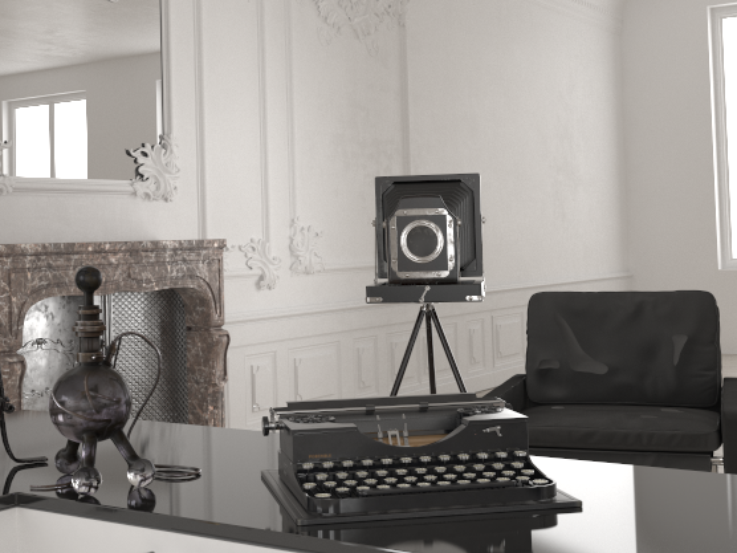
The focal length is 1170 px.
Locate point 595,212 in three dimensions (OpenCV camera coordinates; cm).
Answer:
(221, -63, 1156)

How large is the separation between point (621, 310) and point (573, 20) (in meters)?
6.53

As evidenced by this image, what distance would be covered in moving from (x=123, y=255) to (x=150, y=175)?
0.90 metres

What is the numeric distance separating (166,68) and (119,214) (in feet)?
2.86

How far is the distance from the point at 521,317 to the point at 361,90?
298 centimetres

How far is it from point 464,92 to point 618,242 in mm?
3519

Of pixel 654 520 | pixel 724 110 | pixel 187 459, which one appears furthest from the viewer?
pixel 724 110

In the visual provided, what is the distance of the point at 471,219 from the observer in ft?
18.5

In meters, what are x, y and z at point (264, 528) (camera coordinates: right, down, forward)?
(-0.12, 0.30, 1.41)

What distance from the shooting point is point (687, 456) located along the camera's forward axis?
438cm

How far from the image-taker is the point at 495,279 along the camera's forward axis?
9649mm

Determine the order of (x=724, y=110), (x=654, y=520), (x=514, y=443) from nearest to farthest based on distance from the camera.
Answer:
1. (x=654, y=520)
2. (x=514, y=443)
3. (x=724, y=110)

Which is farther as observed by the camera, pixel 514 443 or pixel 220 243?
pixel 220 243

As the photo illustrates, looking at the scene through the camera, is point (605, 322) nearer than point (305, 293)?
Yes

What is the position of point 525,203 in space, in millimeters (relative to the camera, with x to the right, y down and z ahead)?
(1347, -632, 10173)

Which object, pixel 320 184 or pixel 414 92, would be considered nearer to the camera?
pixel 320 184

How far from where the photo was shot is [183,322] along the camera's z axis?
5938mm

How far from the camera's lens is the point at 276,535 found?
1.40 metres

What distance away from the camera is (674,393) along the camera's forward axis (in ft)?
16.6

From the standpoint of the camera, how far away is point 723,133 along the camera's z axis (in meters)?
11.9

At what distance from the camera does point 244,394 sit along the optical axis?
6.81 m

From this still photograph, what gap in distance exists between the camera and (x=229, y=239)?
6.71 meters

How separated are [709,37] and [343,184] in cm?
571
